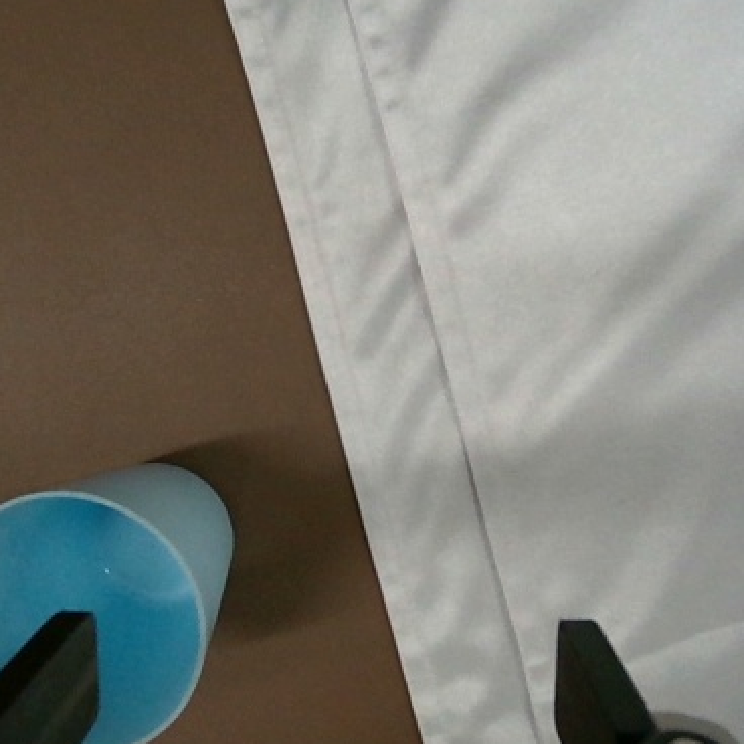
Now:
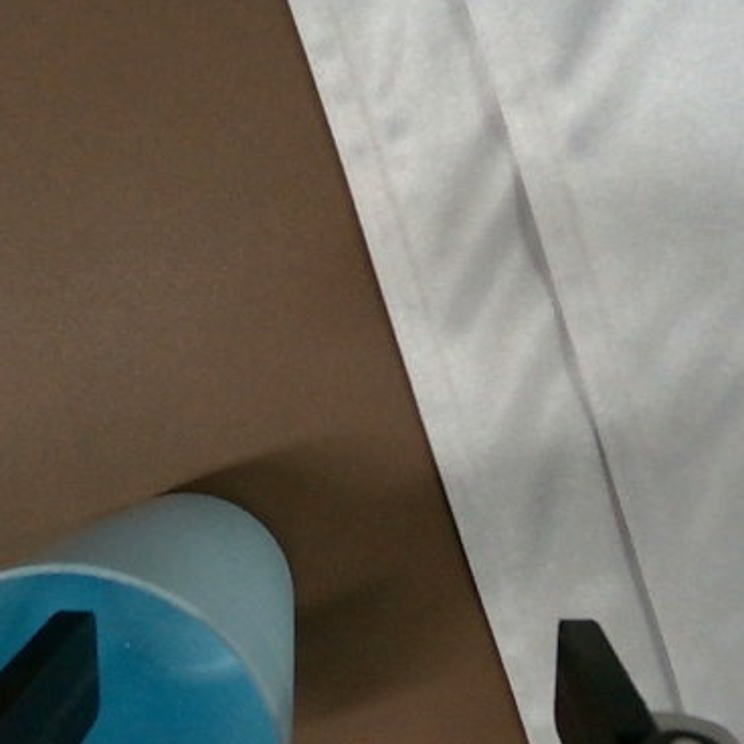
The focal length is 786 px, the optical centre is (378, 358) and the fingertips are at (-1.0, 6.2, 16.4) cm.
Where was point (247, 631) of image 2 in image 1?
[198, 568]
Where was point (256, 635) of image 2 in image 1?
[204, 571]
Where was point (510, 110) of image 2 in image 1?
[410, 201]
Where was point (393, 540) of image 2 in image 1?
[310, 507]
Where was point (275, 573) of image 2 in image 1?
[222, 526]
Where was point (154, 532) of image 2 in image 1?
[136, 487]
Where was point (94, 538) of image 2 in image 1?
[93, 486]
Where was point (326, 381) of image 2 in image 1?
[268, 387]
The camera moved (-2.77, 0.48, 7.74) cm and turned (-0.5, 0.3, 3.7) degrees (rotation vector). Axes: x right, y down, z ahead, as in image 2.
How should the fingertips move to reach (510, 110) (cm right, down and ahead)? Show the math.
Same point in image 1: (410, 201)
Lens distortion: small
With the camera's turn undone = (410, 201) rotated by (0.5, -0.3, -3.7) degrees = (395, 192)
Parallax in x = 395 - 510 = -115 px
Pixels from centre = 395 - 378 = 17 px
Depth = (focal length · move right - pixels from centre · move ahead) / parallax = (786 · (-2.77) - 17 · 7.74) / (-115) = (-2177.22 - 131.58) / (-115) = -2308.8 / (-115) = 20.1 cm
Right of the camera = (x - centre x) · depth / focal length = (510 - 378) · 20.1 / 786 = 3.4 cm
Down from the camera = (y - centre y) · depth / focal length = (110 - 358) · 20.1 / 786 = -6.3 cm
From the fingertips = (right, down, depth) - fingertips = (3.4, -6.3, 20.1) - (-1.0, 6.2, 16.4) = (4.4, -12.5, 3.7) cm
Would the fingertips close on that exact spot? no
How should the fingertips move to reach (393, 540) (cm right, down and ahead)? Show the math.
Same point in image 1: (310, 507)
Lens distortion: small
With the camera's turn undone = (310, 507) rotated by (0.5, -0.3, -3.7) degrees = (315, 504)
Parallax in x = 315 - 393 = -78 px
Pixels from centre = 315 - 378 = -63 px
Depth = (focal length · move right - pixels from centre · move ahead) / parallax = (786 · (-2.77) - (-63) · 7.74) / (-78) = (-2177.22 - (-487.62)) / (-78) = -1689.6 / (-78) = 21.7 cm
Right of the camera = (x - centre x) · depth / focal length = (393 - 378) · 21.7 / 786 = 0.4 cm
Down from the camera = (y - centre y) · depth / focal length = (540 - 358) · 21.7 / 786 = 5.0 cm
From the fingertips = (right, down, depth) - fingertips = (0.4, 5.0, 21.7) - (-1.0, 6.2, 16.4) = (1.4, -1.2, 5.3) cm
Would the fingertips close on that exact spot? no
